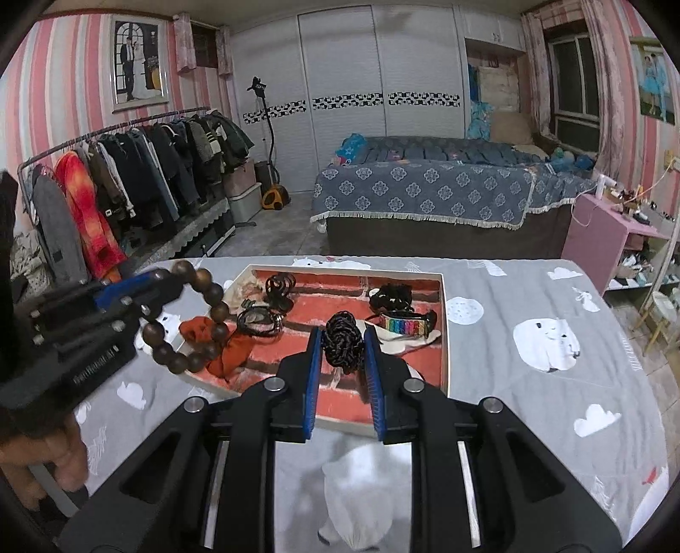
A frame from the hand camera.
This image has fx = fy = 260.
### Say how much deeper point (296, 170) sits than point (553, 238). (in feet) Answer in a sentence.
Depth-wise, point (296, 170) exceeds point (553, 238) by 6.6 ft.

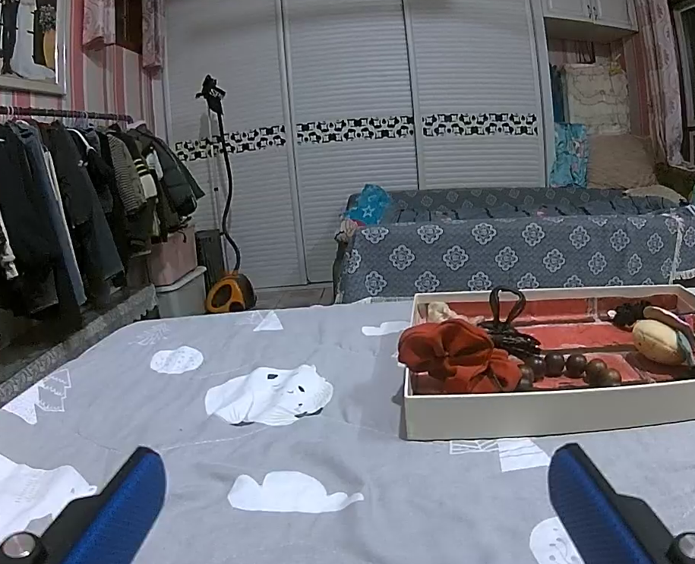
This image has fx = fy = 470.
### Say how much deeper point (20, 215) sits than point (120, 411). (in feet) Answer in a sentence.
Depth-wise, point (20, 215) exceeds point (120, 411) by 2.9 ft.

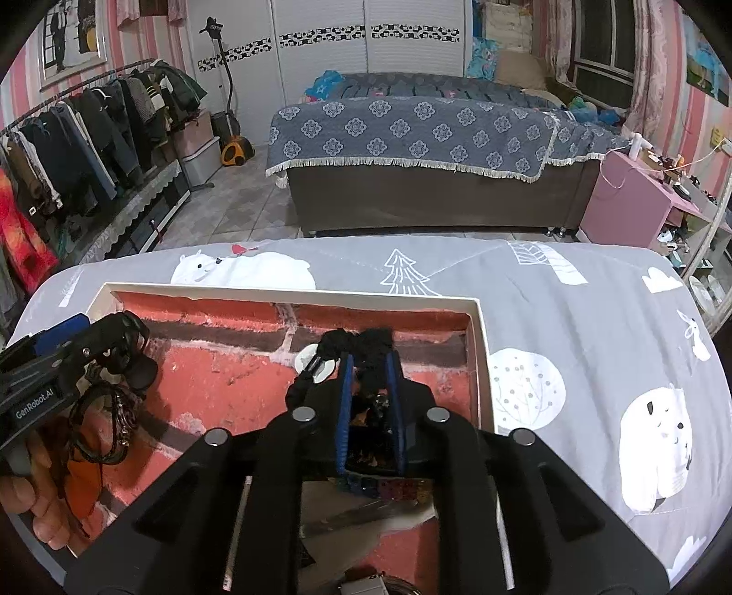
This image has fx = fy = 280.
### Say how much deeper point (301, 208) sits than point (442, 150). (in feet) Answer in a sentence.
Depth-wise, point (301, 208) exceeds point (442, 150) by 0.8 ft.

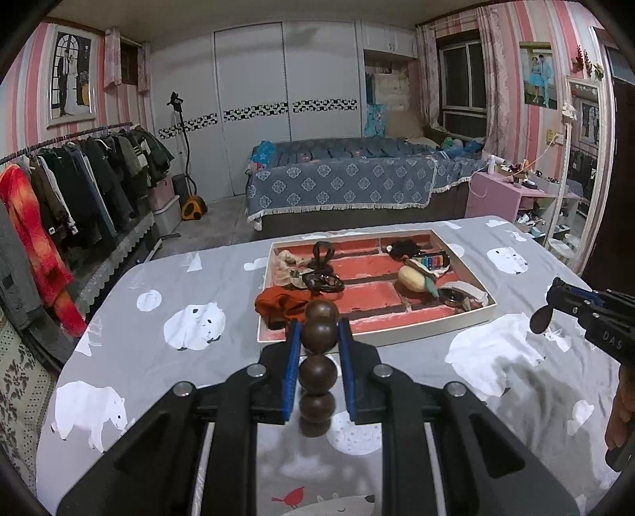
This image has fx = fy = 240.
### Say how much deeper point (430, 163) sits than point (438, 328). (in feet) Answer in a sentence.
Depth-wise, point (430, 163) exceeds point (438, 328) by 4.0 ft.

